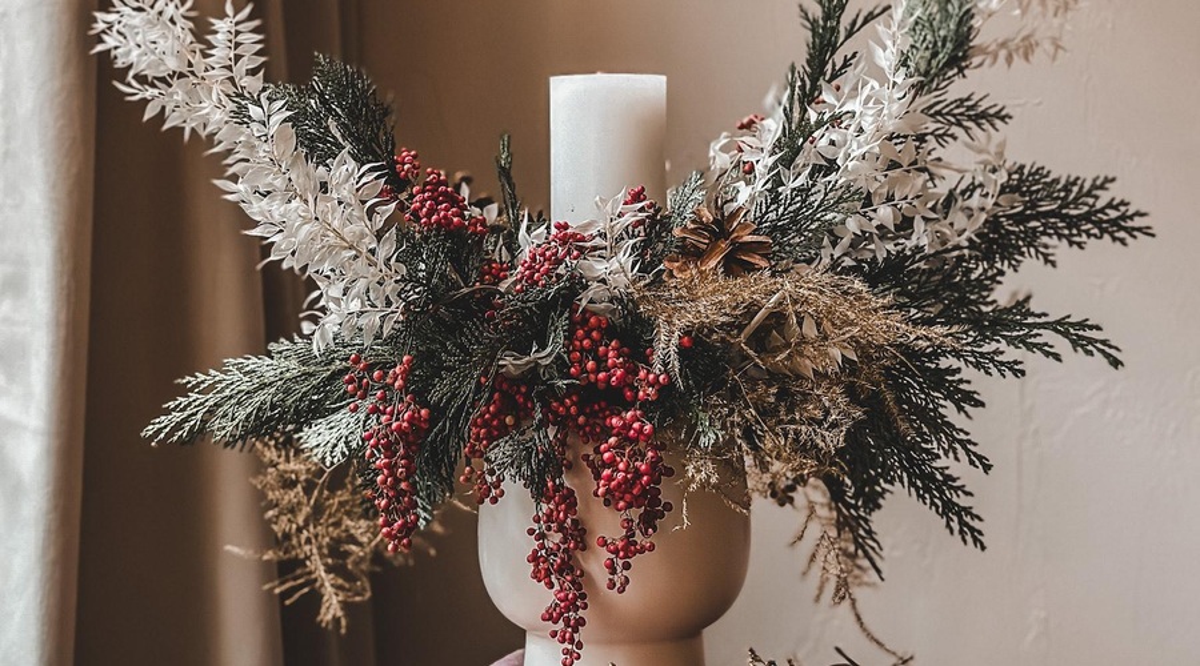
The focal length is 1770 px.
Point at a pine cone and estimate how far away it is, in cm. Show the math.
Position in the image: (719, 244)
Edge pixels: (663, 261), (770, 240)
Size in pixels = sqrt((770 - 663)^2 + (261 - 240)^2) = 109 px
Real size ≈ 6.3 cm
Depth = focal length * real size / size in pixels = 1770 * 6.3 / 109 = 102.3 cm
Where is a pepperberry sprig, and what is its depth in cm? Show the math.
Position in the image: (391, 444)
Edge pixels: (380, 368), (406, 552)
Size in pixels = sqrt((406 - 380)^2 + (552 - 368)^2) = 186 px
Real size ≈ 10.6 cm
Depth = focal length * real size / size in pixels = 1770 * 10.6 / 186 = 100.9 cm
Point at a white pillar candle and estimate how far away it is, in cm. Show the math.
Position in the image: (606, 140)
Edge pixels: (570, 221), (634, 75)
Size in pixels = sqrt((634 - 570)^2 + (221 - 75)^2) = 159 px
Real size ≈ 9.9 cm
Depth = focal length * real size / size in pixels = 1770 * 9.9 / 159 = 110.2 cm
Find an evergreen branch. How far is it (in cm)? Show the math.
Position in the image: (256, 397)
Edge pixels: (144, 432), (344, 368)
Size in pixels = sqrt((344 - 144)^2 + (432 - 368)^2) = 210 px
Real size ≈ 12.9 cm
Depth = focal length * real size / size in pixels = 1770 * 12.9 / 210 = 108.7 cm
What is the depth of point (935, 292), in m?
1.098
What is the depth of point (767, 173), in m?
1.047
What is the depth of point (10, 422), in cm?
126.0
